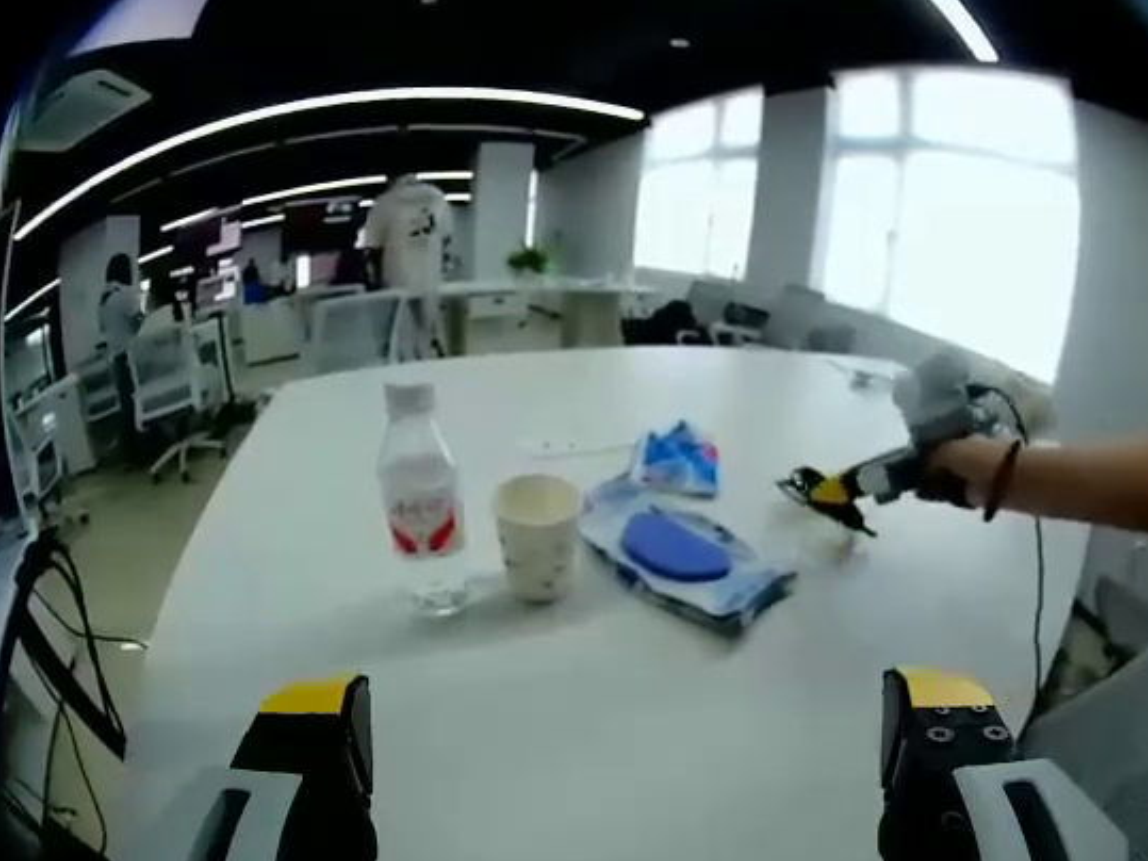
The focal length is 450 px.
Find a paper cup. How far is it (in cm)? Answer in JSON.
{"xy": [535, 506], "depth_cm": 33.9}
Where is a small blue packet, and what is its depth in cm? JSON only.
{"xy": [678, 461], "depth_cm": 51.8}
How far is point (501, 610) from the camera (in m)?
0.337
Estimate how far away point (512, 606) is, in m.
0.342
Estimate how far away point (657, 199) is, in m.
3.768
